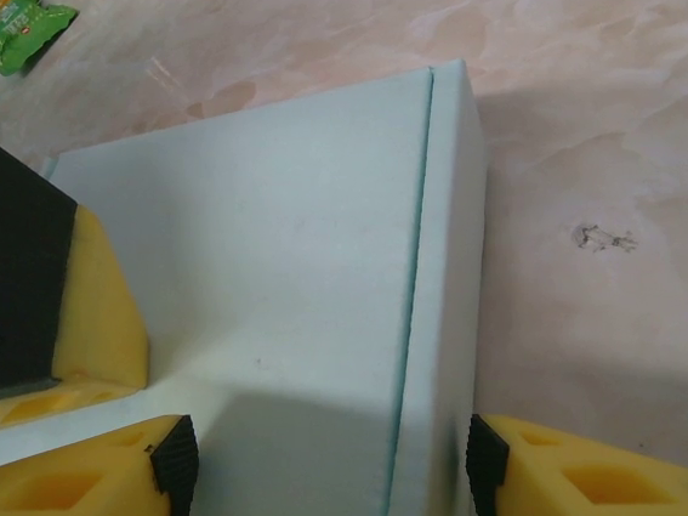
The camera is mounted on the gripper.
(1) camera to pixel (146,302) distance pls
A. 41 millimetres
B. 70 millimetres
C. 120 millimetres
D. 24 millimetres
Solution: C.
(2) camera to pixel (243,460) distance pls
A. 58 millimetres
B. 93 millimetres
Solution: B.
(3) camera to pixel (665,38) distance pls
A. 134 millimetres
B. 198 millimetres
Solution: A.
